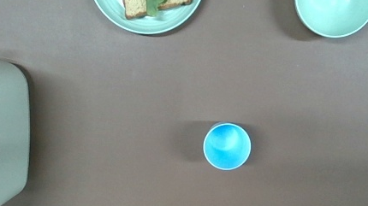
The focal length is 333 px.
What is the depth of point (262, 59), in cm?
59.8
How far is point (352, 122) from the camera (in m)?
0.62
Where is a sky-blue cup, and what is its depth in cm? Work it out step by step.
Position in the image: (226, 146)
Edges: (226, 122), (226, 170)
Span in pixels = 170 − 122 = 48 px
Physical span ≈ 8.6 cm
Distance = focal length × physical span / span in pixels = 333 × 8.6 / 48 = 59.7 cm
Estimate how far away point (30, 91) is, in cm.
60.2
